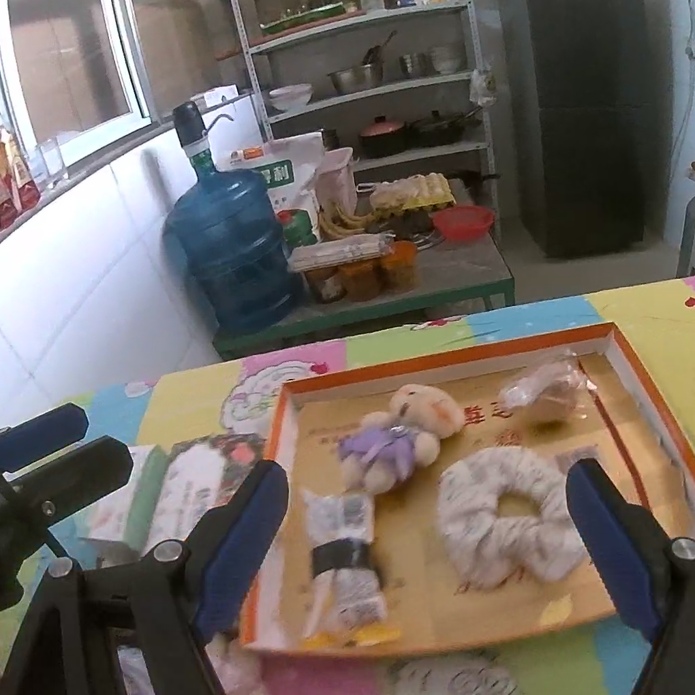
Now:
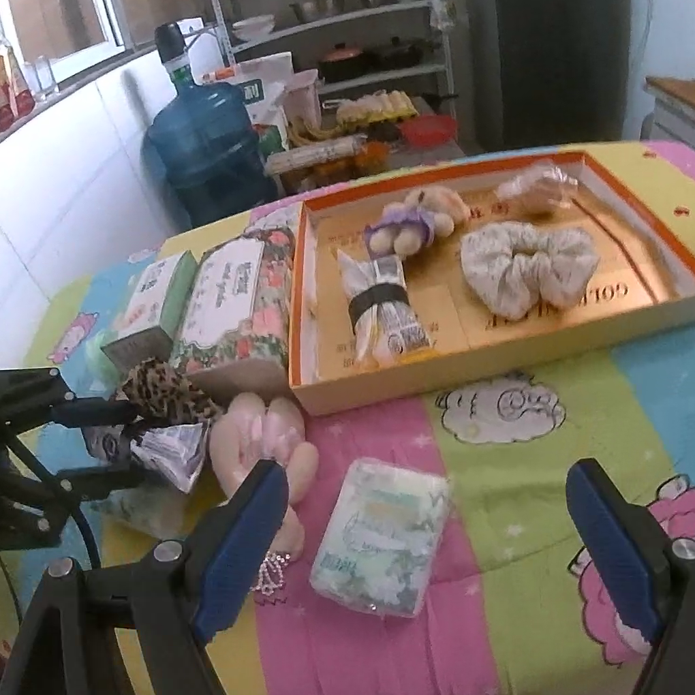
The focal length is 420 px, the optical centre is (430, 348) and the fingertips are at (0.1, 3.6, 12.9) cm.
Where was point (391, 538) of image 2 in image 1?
out of view
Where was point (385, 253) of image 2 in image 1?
[356, 487]
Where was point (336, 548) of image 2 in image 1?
out of view
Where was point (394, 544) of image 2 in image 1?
out of view
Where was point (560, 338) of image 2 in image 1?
[529, 633]
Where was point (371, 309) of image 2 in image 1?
[326, 573]
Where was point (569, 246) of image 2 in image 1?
[563, 514]
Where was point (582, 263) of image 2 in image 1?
[571, 549]
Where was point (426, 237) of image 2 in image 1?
[400, 475]
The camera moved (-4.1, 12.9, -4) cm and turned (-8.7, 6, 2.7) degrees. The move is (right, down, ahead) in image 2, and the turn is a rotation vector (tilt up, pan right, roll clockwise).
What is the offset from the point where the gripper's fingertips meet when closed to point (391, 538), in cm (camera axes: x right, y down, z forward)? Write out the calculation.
Same point in image 1: out of view, so can't triangulate
Depth by eye ~ 18.5 cm
Right of the camera ~ -1.9 cm
Down from the camera ~ 9.1 cm
Offset = (right, down, depth) - fingertips = (-1.9, 9.1, 18.5) - (0.1, 3.6, 12.9) = (-2.0, 5.5, 5.6) cm
Between the fingers? no
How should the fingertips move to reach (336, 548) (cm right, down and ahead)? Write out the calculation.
Same point in image 1: out of view, so can't triangulate
Depth by eye ~ 18.3 cm
Right of the camera ~ -4.5 cm
Down from the camera ~ 9.7 cm
Offset = (right, down, depth) - fingertips = (-4.5, 9.7, 18.3) - (0.1, 3.6, 12.9) = (-4.6, 6.1, 5.4) cm
Between the fingers? no
